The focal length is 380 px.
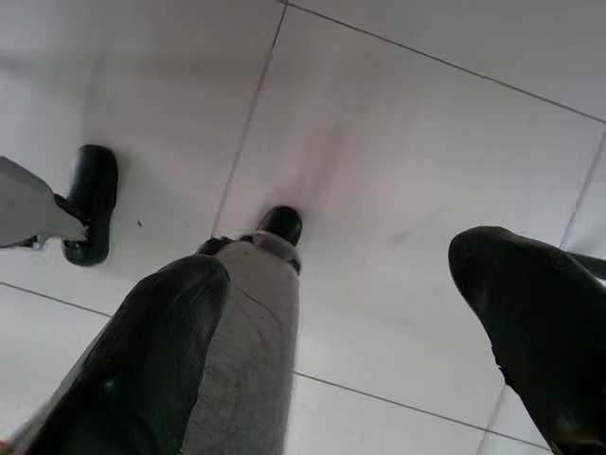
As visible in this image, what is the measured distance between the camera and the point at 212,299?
90mm

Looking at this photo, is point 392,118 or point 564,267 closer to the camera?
point 564,267

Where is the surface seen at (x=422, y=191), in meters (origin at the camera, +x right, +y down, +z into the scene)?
(0.196, -0.050, 0.626)

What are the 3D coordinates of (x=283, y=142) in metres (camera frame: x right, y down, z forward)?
(-0.031, -0.127, 0.611)

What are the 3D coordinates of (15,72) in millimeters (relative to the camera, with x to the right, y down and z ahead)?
(-444, -231, 590)

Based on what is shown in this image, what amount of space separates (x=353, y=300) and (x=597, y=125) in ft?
1.63

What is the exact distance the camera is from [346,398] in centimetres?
66.8

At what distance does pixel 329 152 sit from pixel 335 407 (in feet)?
1.45

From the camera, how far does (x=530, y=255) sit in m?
0.08

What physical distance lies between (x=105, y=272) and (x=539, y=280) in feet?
2.22

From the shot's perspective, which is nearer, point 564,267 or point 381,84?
point 564,267

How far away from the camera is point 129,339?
0.205ft

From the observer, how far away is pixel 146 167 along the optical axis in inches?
24.19

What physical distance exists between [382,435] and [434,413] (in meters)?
0.10

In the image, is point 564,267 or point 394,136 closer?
point 564,267

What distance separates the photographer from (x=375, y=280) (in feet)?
2.10

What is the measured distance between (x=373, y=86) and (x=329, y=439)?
606 mm

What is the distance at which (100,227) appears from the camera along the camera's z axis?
60.3 centimetres

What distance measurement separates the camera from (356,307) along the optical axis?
646 millimetres

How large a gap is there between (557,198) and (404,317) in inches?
12.82

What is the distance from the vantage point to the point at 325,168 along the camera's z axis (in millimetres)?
617
